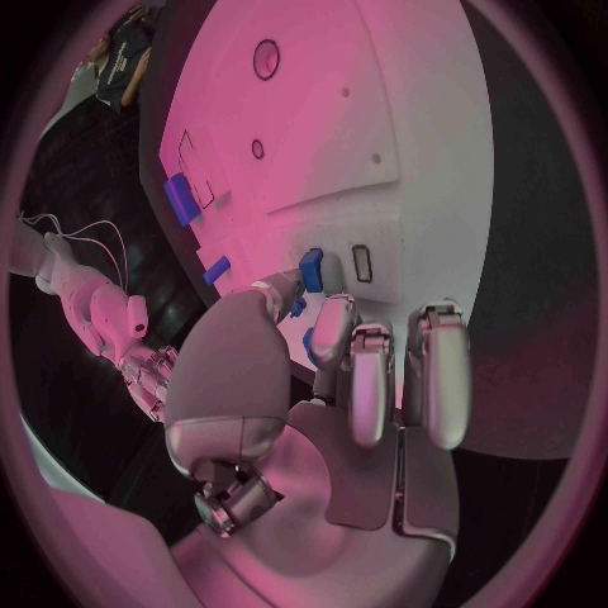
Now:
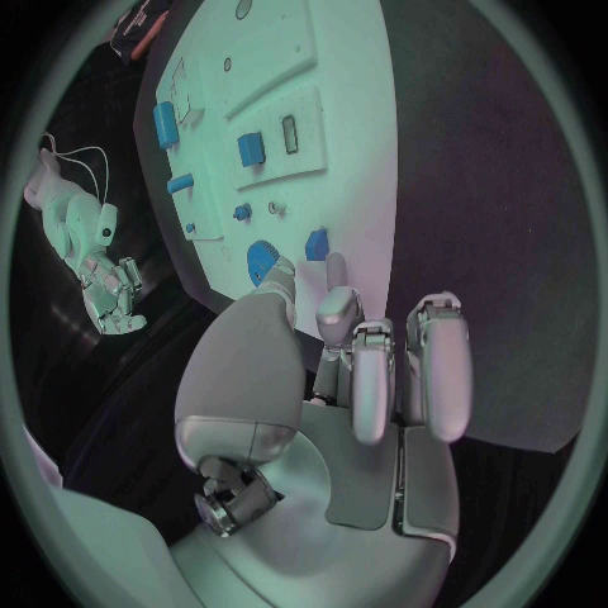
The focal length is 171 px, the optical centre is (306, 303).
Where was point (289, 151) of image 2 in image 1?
[360, 279]
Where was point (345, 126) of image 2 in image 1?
[427, 266]
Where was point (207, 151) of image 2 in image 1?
[242, 235]
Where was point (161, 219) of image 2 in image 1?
[189, 270]
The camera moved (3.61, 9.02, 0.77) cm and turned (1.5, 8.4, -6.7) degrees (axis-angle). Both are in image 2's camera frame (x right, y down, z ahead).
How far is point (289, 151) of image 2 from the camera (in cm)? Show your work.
In image 1: (360, 279)
Lens distortion: too large to triangulate
Estimated depth ≈ 11.5 cm
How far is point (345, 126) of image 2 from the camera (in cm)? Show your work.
In image 1: (427, 266)
Lens distortion: too large to triangulate
Estimated depth ≈ 9.2 cm
